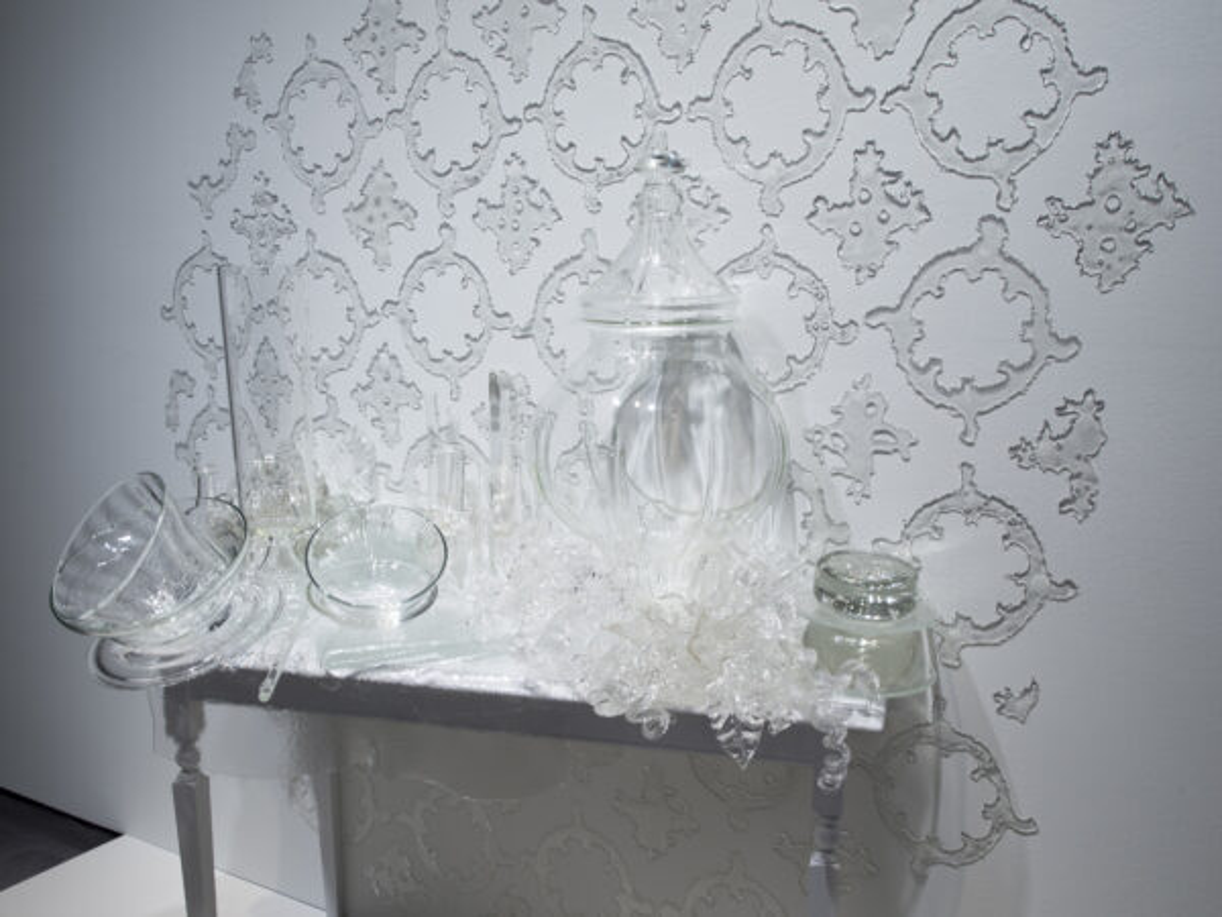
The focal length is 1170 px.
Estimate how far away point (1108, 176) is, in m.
1.464
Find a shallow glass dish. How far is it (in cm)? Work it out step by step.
Pixel: (375, 565)
Endpoints: (310, 579), (447, 551)
Size in pixels = √((447 - 310)² + (579 - 551)²) = 140 px
True size ≈ 20.3 cm
Distance = focal length × true size / size in pixels = 1170 × 20.3 / 140 = 169.7 cm
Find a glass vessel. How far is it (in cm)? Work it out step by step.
Pixel: (660, 406)
Endpoints: (656, 153), (660, 585)
Size in pixels = √((660 - 656)² + (585 - 153)²) = 432 px
True size ≈ 59.0 cm
Distance = focal length × true size / size in pixels = 1170 × 59.0 / 432 = 159.8 cm
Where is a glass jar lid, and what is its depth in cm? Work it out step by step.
Pixel: (660, 263)
Endpoints: (658, 327), (662, 149)
Size in pixels = √((662 - 658)² + (327 - 149)²) = 178 px
True size ≈ 23.8 cm
Distance = focal length × true size / size in pixels = 1170 × 23.8 / 178 = 156.4 cm
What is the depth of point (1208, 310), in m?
1.450
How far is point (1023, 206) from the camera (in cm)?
150.9
